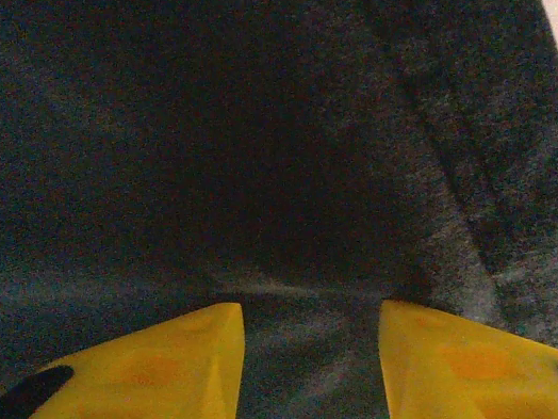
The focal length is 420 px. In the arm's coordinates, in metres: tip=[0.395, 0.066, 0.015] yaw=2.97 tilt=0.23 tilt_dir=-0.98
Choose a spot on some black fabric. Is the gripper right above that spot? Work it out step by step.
Black fabric: pixel (288, 109)
Going straight down, the gripper lands at: (313, 318)
Error right in the image ~ -0.003 m
Error up in the image ~ 0.047 m
Image right, in the arm's axes = (cos(yaw), sin(yaw)) = (cos(2.97), sin(2.97)) = (-0.985, 0.171)
Image up, in the arm's axes = (-sin(yaw), cos(yaw)) = (-0.171, -0.985)
Move = error right * image right + error up * image up = -0.003 * (-0.985, 0.171) + 0.047 * (-0.171, -0.985) = (-0.005, -0.047) m
Goal = tip + move = (0.395, 0.066) + (-0.005, -0.047) = (0.390, 0.019) m
Length of the move = sqrt((-0.005)**2 + (-0.047)**2) = 0.047 m
Lined up (within 0.02 m)? 0.047 >= 0.02, so no
